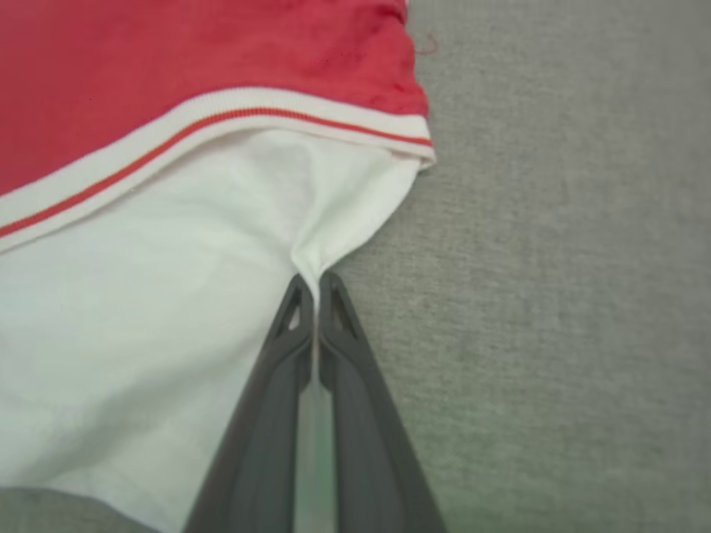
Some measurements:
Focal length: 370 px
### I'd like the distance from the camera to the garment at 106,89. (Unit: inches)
Approximately 4.4 in.

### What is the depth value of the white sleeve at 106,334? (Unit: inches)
Approximately 3.5 in.

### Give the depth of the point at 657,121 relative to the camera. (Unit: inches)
Approximately 5.3 in.

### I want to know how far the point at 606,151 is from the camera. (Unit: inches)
Approximately 5.0 in.

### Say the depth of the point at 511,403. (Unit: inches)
Approximately 3.8 in.

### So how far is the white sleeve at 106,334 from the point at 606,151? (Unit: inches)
Approximately 6.4 in.

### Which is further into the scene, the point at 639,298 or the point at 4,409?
The point at 639,298.

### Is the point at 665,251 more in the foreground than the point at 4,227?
No.

